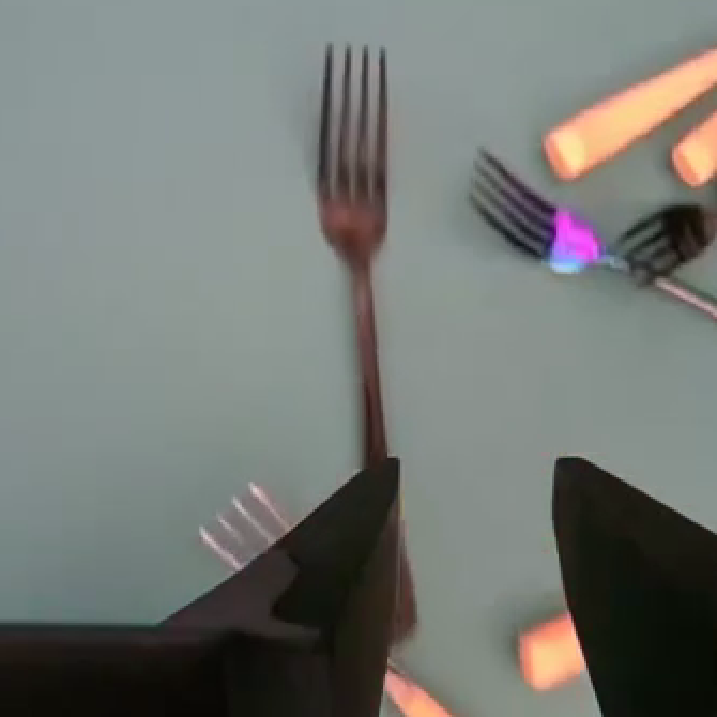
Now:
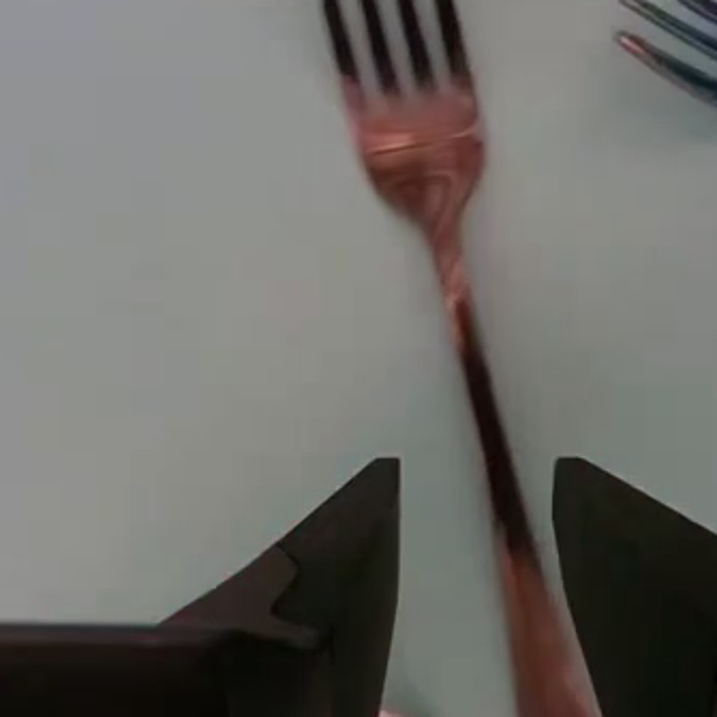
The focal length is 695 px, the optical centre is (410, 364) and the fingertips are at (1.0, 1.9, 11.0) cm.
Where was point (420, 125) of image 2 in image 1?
[357, 214]
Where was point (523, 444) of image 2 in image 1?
[391, 411]
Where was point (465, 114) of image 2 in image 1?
[380, 214]
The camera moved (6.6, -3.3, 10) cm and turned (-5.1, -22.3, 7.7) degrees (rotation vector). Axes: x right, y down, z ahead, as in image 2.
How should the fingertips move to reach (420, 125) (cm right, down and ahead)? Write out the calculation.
Match in image 1: (357, 214)
Lens distortion: small
With the camera's turn undone = (357, 214) rotated by (5.1, 22.3, -7.7) degrees = (610, 129)
Shift in x = 610 - 420 = 190 px
Pixels from centre = 610 - 410 = 200 px
Depth = (focal length × move right - pixels from centre × move ahead) / shift = (695 × 6.6 - 200 × 10) / 190 = (4587 - 2000) / 190 = 2587 / 190 = 13.6 cm
Right of the camera = (x - centre x) × depth / focal length = (420 - 410) × 13.6 / 695 = 0.2 cm
Down from the camera = (y - centre y) × depth / focal length = (125 - 364) × 13.6 / 695 = -4.7 cm
Offset = (right, down, depth) - fingertips = (0.2, -4.7, 13.6) - (1.0, 1.9, 11.0) = (-0.8, -6.6, 2.6) cm
Would closing now pinch that exact spot? no
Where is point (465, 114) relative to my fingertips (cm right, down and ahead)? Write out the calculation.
Match in image 1: (380, 214)
Lens distortion: small
With the camera's turn undone = (380, 214) rotated by (5.1, 22.3, -7.7) degrees = (636, 123)
Shift in x = 636 - 465 = 171 px
Pixels from centre = 636 - 410 = 226 px
Depth = (focal length × move right - pixels from centre × move ahead) / shift = (695 × 6.6 - 226 × 10) / 171 = (4587 - 2260) / 171 = 2327 / 171 = 13.6 cm
Right of the camera = (x - centre x) × depth / focal length = (465 - 410) × 13.6 / 695 = 1.1 cm
Down from the camera = (y - centre y) × depth / focal length = (114 - 364) × 13.6 / 695 = -4.9 cm
Offset = (right, down, depth) - fingertips = (1.1, -4.9, 13.6) - (1.0, 1.9, 11.0) = (0.1, -6.8, 2.6) cm
Would closing now pinch that exact spot? no
